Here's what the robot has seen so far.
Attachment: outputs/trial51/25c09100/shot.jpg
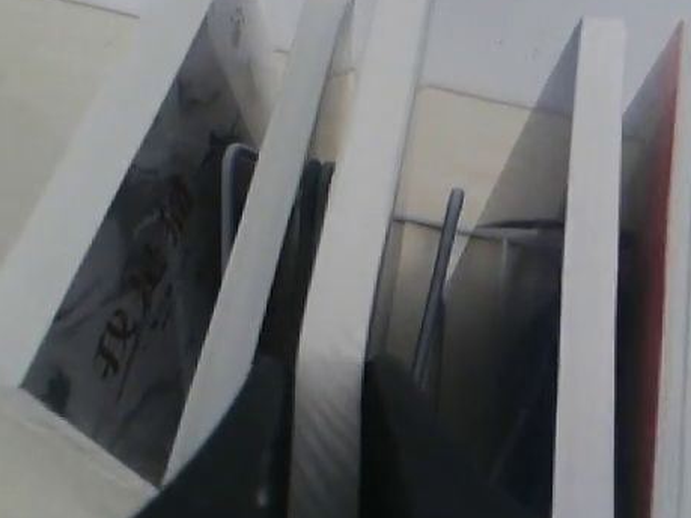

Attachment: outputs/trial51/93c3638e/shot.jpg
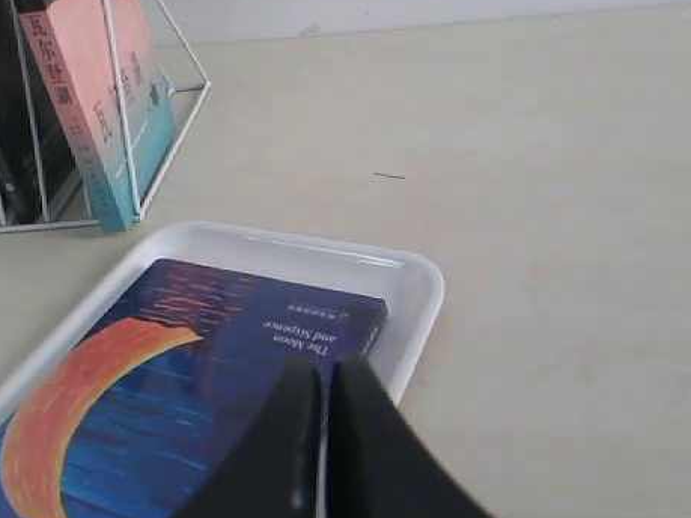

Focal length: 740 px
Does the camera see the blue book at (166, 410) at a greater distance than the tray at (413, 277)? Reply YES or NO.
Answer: NO
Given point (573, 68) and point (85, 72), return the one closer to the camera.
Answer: point (85, 72)
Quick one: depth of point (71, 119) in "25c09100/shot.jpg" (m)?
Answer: 0.443 m
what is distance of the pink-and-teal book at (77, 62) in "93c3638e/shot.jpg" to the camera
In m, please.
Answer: 0.419 m
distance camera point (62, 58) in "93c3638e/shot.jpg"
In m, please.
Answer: 0.404 m
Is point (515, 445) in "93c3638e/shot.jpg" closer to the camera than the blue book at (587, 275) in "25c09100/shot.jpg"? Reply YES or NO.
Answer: NO
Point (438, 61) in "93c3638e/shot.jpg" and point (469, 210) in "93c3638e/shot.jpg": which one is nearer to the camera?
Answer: point (469, 210) in "93c3638e/shot.jpg"
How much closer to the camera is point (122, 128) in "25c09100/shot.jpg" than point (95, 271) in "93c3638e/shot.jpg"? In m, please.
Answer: 0.271 m
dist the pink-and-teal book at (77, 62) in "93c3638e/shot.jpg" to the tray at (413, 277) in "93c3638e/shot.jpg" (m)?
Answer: 0.227 m
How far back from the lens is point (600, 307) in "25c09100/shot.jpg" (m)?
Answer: 0.156 m
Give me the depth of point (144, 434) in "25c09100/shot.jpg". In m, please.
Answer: 0.219 m
